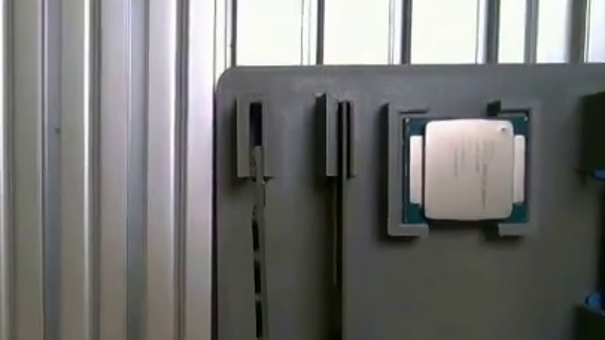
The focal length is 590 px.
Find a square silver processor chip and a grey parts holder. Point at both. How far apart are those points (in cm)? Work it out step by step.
Square silver processor chip: pixel (467, 151), depth: about 24.7 cm
Grey parts holder: pixel (461, 306), depth: about 26.5 cm
Offset across the image: about 6.8 cm
Depth offset = 26.5 - 24.7 = 1.8 cm
Total distance = sqrt(offset across the image^2 + depth offset^2) = sqrt(6.8^2 + 1.8^2) = 7.0 cm
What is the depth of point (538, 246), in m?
0.263
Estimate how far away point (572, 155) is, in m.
0.260
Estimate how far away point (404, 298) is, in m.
0.265
